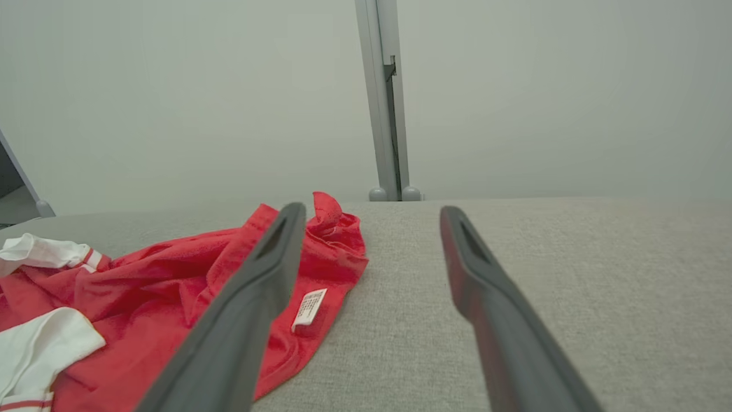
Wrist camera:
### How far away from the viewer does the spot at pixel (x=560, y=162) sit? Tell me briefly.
About 0.620 m from the camera.

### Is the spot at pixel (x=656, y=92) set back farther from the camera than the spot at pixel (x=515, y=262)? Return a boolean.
True

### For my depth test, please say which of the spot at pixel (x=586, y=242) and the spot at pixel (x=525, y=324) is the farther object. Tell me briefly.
It's the spot at pixel (x=586, y=242).

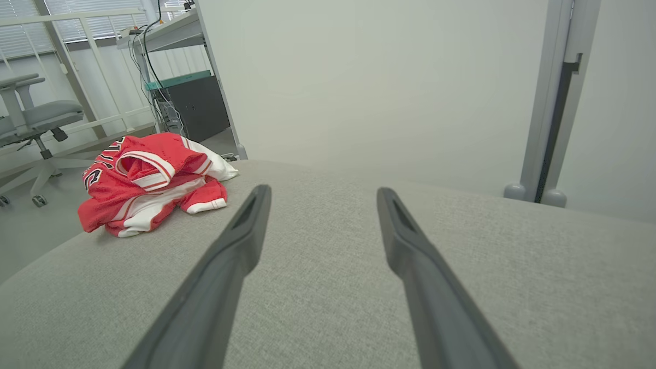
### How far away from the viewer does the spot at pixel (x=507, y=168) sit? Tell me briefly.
About 0.563 m from the camera.

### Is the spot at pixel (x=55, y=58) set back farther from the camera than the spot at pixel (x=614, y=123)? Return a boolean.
True

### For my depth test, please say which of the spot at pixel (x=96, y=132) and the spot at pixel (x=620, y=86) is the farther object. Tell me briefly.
It's the spot at pixel (x=96, y=132).

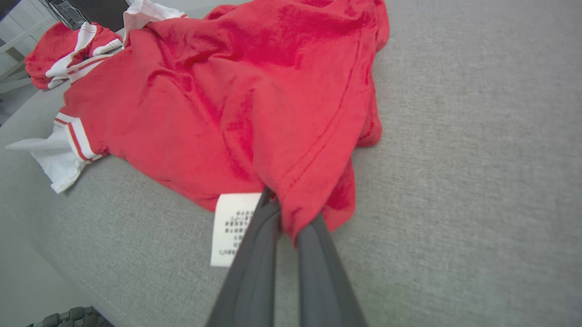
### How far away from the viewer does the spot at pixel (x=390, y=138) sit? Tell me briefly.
About 0.144 m from the camera.

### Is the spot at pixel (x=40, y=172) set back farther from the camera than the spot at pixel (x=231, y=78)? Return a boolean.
True

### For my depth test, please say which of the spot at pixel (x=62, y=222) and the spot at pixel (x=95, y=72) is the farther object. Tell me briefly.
It's the spot at pixel (x=95, y=72).

